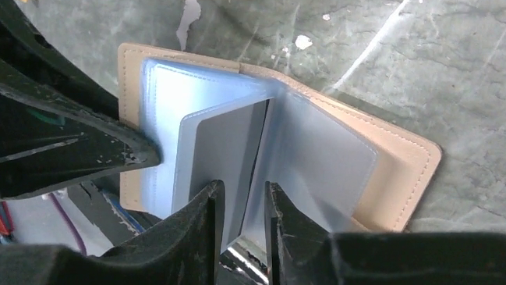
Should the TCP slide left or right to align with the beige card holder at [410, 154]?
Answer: Right.
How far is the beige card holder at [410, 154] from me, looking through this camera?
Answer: 0.135 meters.
